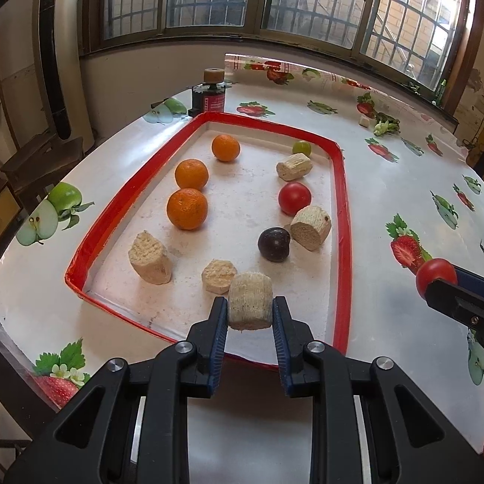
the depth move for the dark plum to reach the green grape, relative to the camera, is farther
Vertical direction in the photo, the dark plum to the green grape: up.
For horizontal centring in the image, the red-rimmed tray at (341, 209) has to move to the left.
